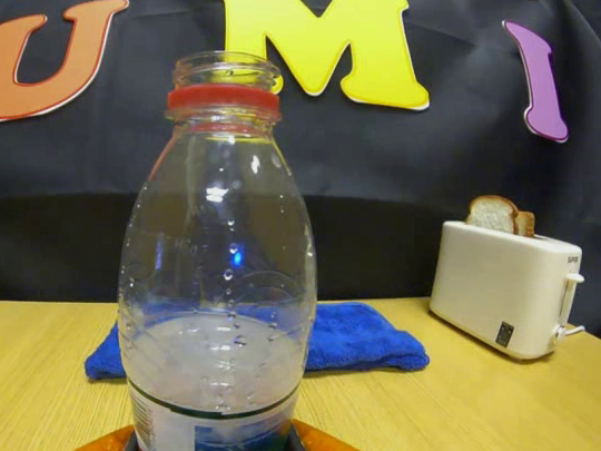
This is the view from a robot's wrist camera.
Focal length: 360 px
[INFO] depth at the surface at x=501, y=407 (cm): 25
[INFO] the surface at x=257, y=434 observed depth (cm): 9
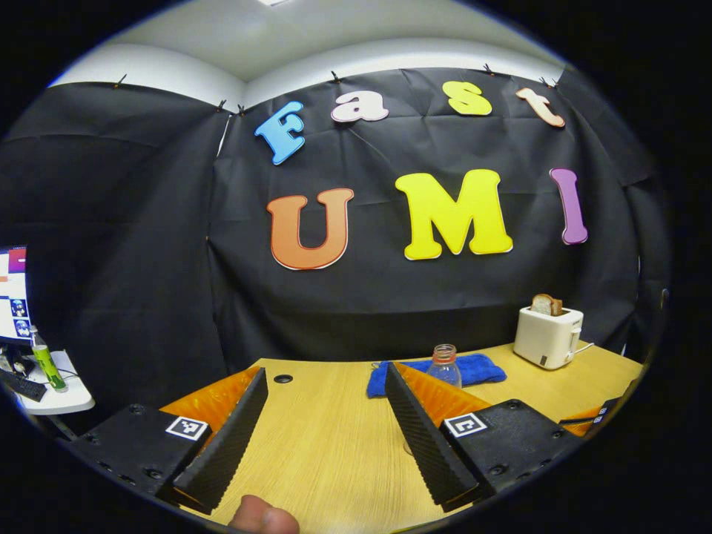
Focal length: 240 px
[INFO] depth at the surface at x=376, y=361 (cm): 66
[INFO] the surface at x=280, y=268 observed depth (cm): 72
